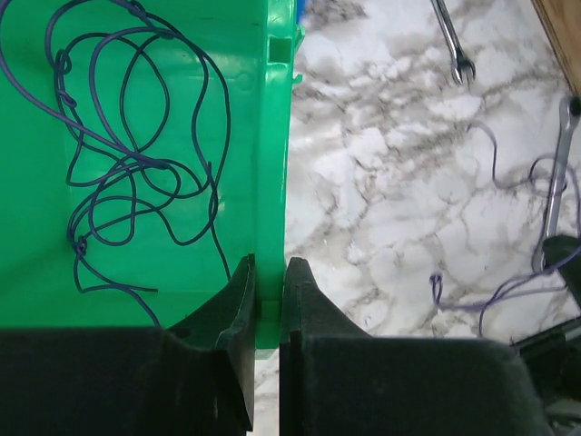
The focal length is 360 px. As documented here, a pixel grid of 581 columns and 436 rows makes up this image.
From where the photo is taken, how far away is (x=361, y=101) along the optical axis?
33.0cm

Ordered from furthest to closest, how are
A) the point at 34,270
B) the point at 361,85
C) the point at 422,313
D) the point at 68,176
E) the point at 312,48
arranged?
the point at 422,313
the point at 361,85
the point at 312,48
the point at 68,176
the point at 34,270

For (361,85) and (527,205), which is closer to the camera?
(361,85)

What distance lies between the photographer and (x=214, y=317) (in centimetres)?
8.3

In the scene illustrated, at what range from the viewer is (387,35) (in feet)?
1.102

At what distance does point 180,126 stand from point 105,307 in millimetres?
133

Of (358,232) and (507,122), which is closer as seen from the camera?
(358,232)

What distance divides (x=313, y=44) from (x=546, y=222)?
37.0 centimetres

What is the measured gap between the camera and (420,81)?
1.166ft

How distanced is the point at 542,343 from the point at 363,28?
0.453m

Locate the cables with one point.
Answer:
(136, 163)

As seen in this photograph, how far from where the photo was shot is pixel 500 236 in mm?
420

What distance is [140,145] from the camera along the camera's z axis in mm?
245

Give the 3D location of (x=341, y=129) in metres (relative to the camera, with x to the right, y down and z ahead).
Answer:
(0.044, -0.085, 0.324)

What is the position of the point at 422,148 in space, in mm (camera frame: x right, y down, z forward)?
(133, -76, 363)

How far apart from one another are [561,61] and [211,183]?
46.3cm

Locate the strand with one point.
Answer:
[508,286]

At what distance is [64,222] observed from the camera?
23.7 cm

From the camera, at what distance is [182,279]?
0.265 meters
